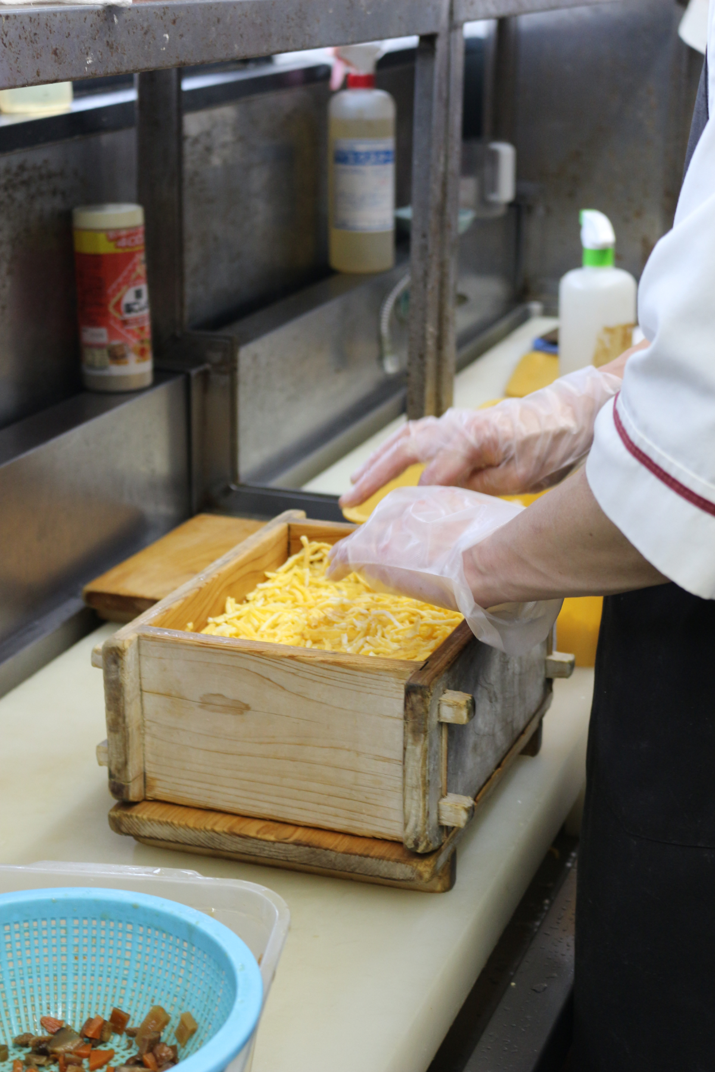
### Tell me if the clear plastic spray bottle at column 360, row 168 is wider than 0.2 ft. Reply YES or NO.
YES

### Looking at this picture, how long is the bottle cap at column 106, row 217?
0.2 ft

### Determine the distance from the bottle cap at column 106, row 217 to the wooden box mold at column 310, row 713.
2.0 ft

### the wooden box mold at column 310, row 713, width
0.7 ft

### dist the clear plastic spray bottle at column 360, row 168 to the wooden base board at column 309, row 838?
3.4 ft

